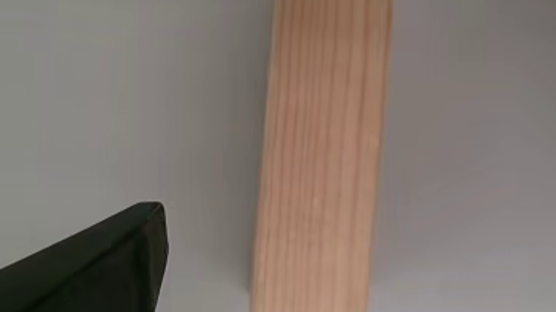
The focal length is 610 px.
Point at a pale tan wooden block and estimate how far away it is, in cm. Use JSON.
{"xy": [330, 23], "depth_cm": 18.0}
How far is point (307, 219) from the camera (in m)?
0.182
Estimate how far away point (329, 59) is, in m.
0.181
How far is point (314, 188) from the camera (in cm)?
18.2
